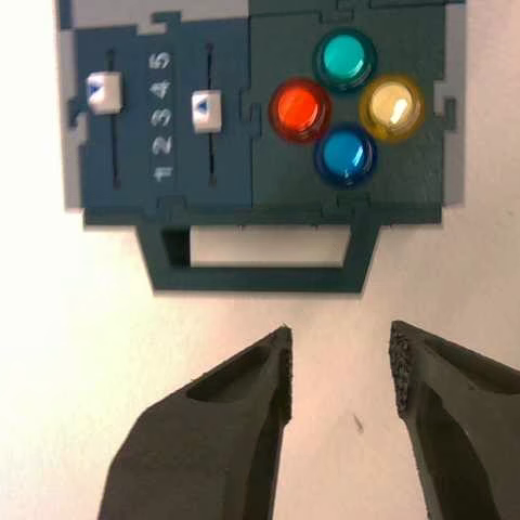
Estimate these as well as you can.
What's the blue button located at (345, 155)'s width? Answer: Around 0.029 m, I'd say.
